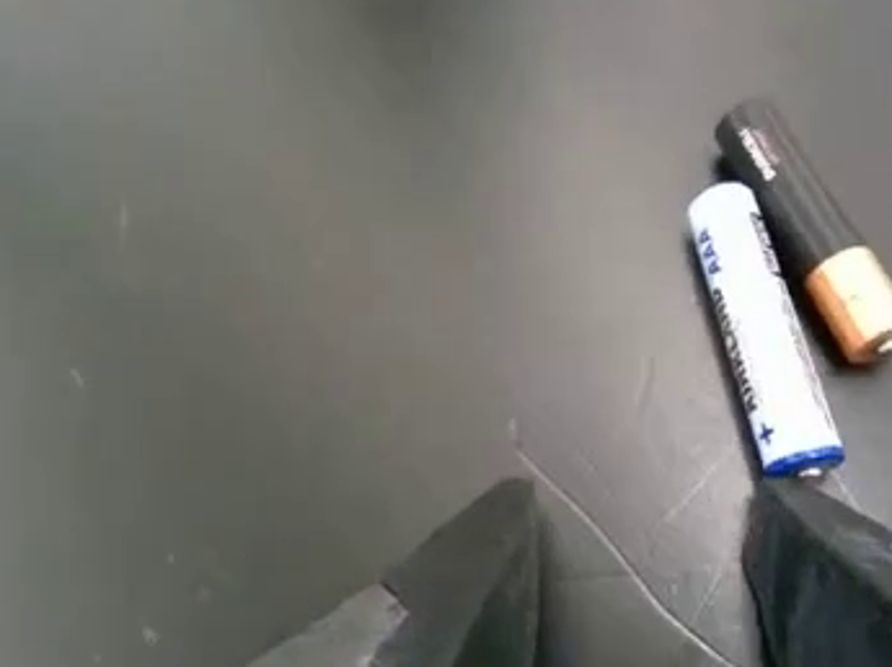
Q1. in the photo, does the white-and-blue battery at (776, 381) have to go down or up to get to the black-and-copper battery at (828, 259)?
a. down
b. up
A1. b.

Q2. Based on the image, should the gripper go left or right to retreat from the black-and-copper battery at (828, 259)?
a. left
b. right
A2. a.

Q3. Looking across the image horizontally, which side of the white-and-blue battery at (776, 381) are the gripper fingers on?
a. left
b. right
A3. a.

